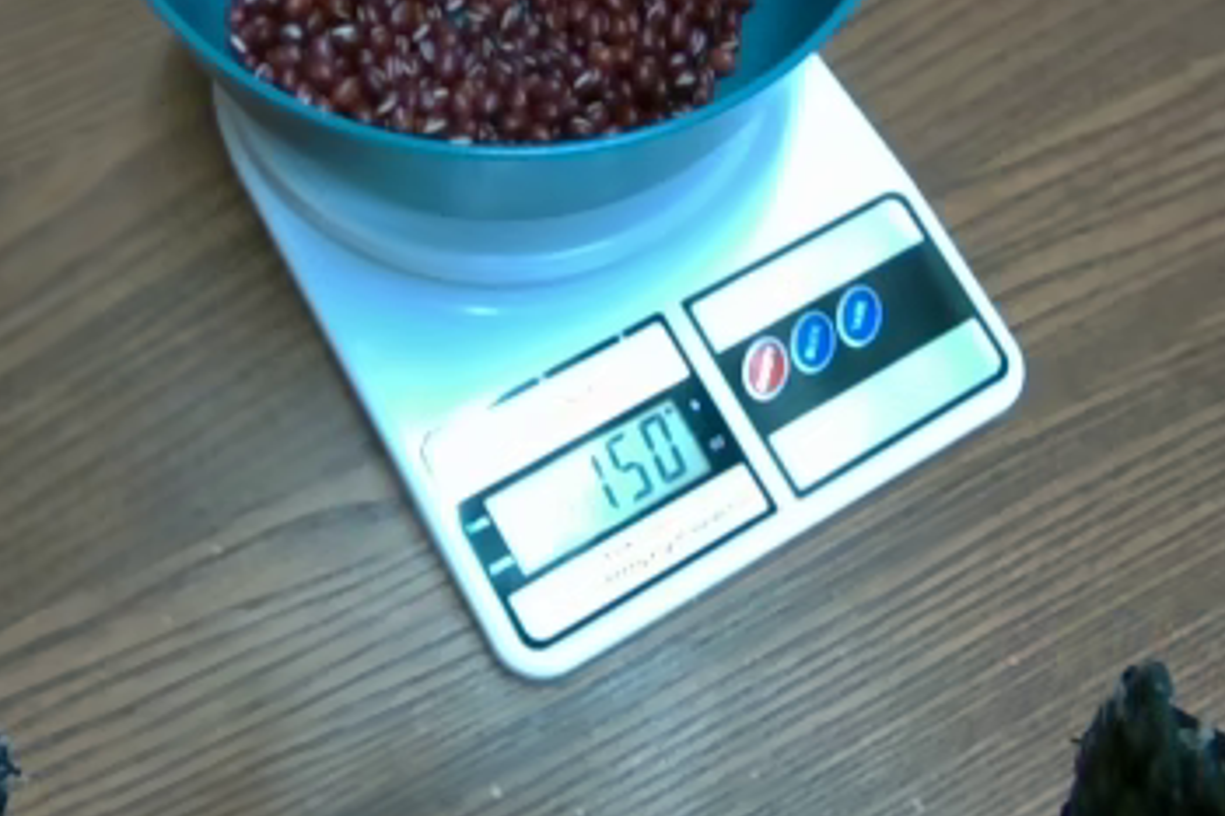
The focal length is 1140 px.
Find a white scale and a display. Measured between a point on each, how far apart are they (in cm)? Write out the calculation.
White scale: pixel (666, 365), depth ≈ 27.5 cm
Display: pixel (642, 460), depth ≈ 26.9 cm
Offset across the image ≈ 2.3 cm
Depth offset = 27.5 − 26.9 = 0.6 cm
Straight-line distance = √(offset across the image² + depth offset²) = √(2.3² + 0.6²) = 2.4 cm
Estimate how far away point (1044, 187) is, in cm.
32.3
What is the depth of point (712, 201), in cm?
28.5
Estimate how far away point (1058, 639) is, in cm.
27.8
